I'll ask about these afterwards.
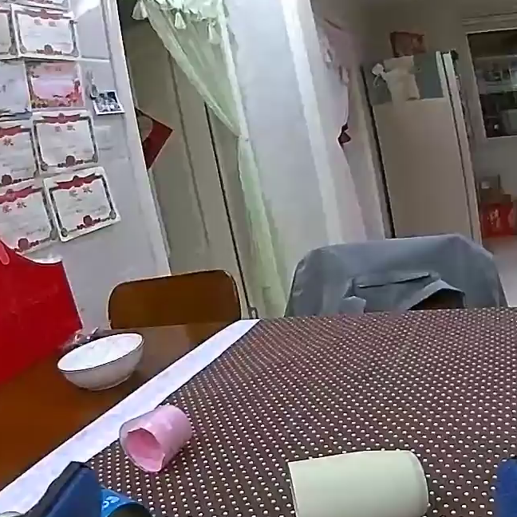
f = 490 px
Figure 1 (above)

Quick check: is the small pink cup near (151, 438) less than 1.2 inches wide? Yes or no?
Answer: no
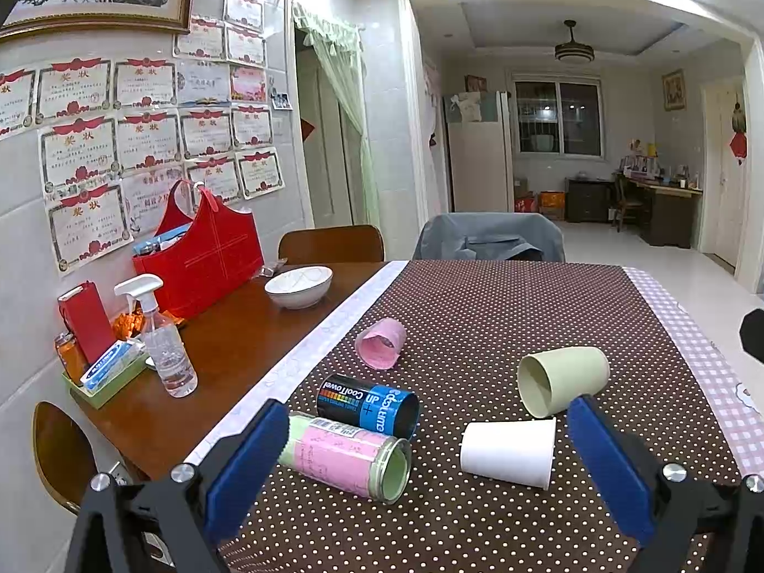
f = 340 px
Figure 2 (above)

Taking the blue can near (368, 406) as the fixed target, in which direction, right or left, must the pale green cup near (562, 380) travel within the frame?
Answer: left
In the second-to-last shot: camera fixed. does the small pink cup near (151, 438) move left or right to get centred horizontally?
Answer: right
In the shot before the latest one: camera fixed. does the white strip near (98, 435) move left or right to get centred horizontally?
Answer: right
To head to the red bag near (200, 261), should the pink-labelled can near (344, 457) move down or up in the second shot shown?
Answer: up
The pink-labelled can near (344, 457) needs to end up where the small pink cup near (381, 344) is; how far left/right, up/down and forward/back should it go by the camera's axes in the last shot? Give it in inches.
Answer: 0.5 to the right / 3.2 up / 7.8 forward
